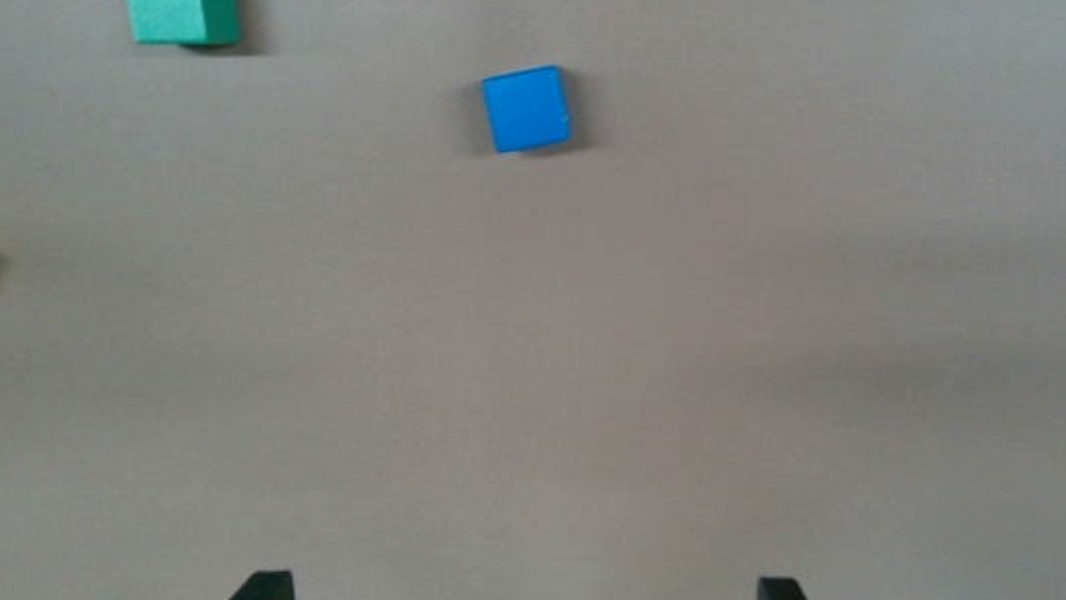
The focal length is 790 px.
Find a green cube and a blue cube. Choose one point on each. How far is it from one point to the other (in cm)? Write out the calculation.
Green cube: at (183, 3), depth ≈ 49.8 cm
Blue cube: at (525, 110), depth ≈ 51.9 cm
Difference in the image plane ≈ 22.7 cm
Depth difference = 51.9 − 49.8 = 2.1 cm
Distance = √(difference in the image plane² + depth difference²) = √(22.7² + 2.1²) = 22.8 cm
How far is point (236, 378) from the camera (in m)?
0.63
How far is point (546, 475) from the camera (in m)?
0.65
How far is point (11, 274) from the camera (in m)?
0.61
